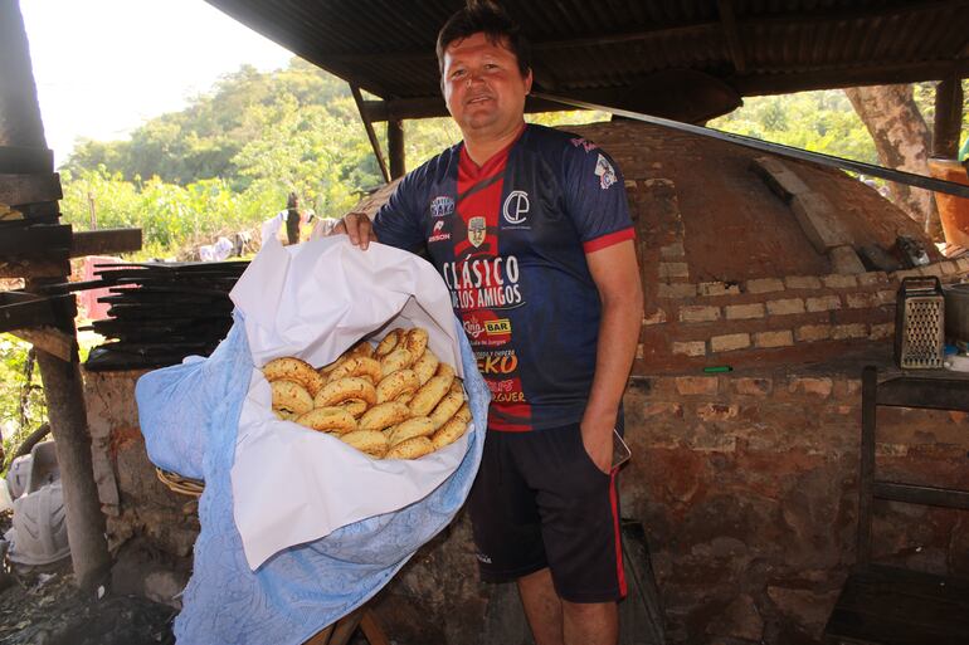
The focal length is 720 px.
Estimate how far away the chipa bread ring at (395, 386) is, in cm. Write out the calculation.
Endpoints: (375, 391), (419, 379)
Real size ≈ 10.9 cm
Size in the image = sqrt((419 - 375)^2 + (391 - 379)^2) = 46 px
Depth = focal length * real size / size in the image = 720 * 10.9 / 46 = 170.6 cm
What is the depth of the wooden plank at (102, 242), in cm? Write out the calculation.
Endpoints: (72, 244), (143, 239)
Real size ≈ 36.3 cm
Size in the image = sqrt((143 - 72)^2 + (244 - 239)^2) = 71 px
Depth = focal length * real size / size in the image = 720 * 36.3 / 71 = 368.1 cm
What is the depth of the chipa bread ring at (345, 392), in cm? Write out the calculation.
Endpoints: (314, 397), (376, 394)
Real size ≈ 14.5 cm
Size in the image = sqrt((376 - 314)^2 + (397 - 394)^2) = 62 px
Depth = focal length * real size / size in the image = 720 * 14.5 / 62 = 168.4 cm
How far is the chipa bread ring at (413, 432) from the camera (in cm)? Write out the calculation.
Endpoints: (388, 437), (433, 423)
Real size ≈ 10.9 cm
Size in the image = sqrt((433 - 388)^2 + (437 - 423)^2) = 47 px
Depth = focal length * real size / size in the image = 720 * 10.9 / 47 = 167.0 cm
